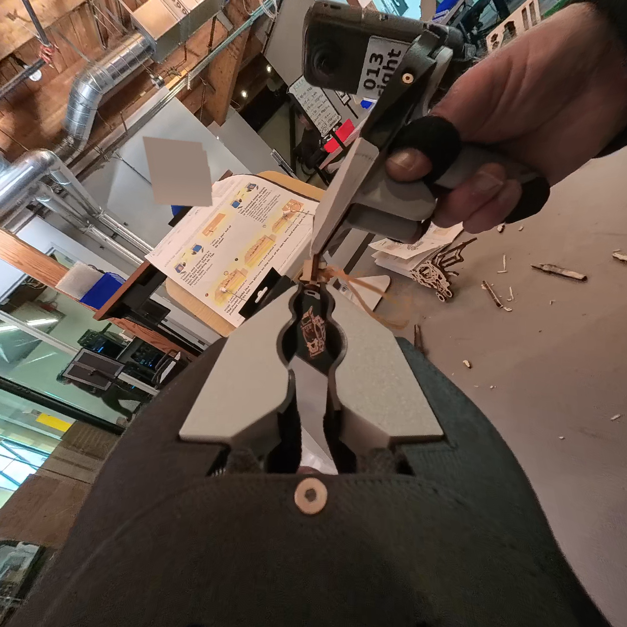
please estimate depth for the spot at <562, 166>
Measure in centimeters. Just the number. 16.0
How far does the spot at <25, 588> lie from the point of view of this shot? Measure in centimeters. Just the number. 341.3
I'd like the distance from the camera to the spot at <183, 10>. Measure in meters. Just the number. 2.716
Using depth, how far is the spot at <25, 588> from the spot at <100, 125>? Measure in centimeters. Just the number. 609.2
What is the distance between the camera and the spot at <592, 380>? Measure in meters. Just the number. 0.214
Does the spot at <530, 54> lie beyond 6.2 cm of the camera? yes
